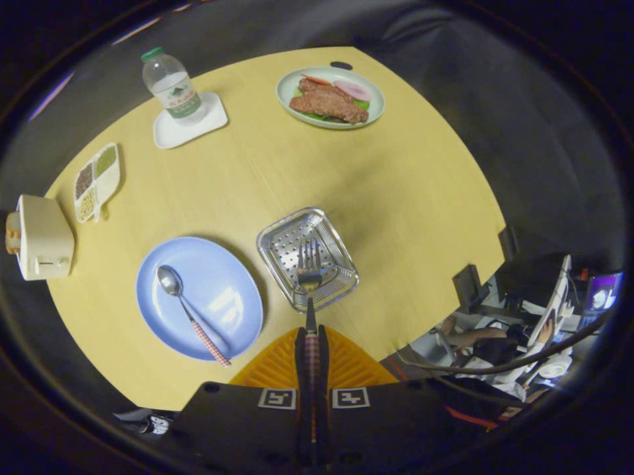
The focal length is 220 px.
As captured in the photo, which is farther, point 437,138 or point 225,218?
point 437,138

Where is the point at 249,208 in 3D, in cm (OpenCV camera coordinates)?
(-10.0, -5.0, 30.7)

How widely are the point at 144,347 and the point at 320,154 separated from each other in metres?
0.514

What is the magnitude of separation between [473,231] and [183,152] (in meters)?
0.571

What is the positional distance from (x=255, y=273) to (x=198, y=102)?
35.3 centimetres

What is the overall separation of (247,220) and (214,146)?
0.164 meters

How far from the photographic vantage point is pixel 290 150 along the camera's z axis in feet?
1.061

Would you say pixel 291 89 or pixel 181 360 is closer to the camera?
pixel 181 360

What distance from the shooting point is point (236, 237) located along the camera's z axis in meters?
0.299

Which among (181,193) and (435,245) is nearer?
(181,193)

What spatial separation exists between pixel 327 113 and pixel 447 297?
425mm

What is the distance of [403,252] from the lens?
1.081ft

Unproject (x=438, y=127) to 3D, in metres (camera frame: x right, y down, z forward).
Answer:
(0.275, -0.289, 0.372)

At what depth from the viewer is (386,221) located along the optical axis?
0.330 metres

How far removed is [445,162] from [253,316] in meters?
0.472

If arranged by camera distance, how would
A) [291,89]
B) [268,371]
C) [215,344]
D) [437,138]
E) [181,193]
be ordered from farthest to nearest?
[437,138]
[291,89]
[181,193]
[215,344]
[268,371]

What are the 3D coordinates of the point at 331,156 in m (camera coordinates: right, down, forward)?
(0.024, -0.153, 0.330)

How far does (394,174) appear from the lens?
34.1 centimetres

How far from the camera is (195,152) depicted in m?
0.299

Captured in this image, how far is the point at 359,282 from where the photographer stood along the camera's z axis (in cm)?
31.5

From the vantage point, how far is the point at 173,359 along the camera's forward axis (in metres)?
0.262

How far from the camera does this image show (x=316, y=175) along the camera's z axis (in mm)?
323

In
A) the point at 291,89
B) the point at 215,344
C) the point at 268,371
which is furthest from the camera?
the point at 291,89
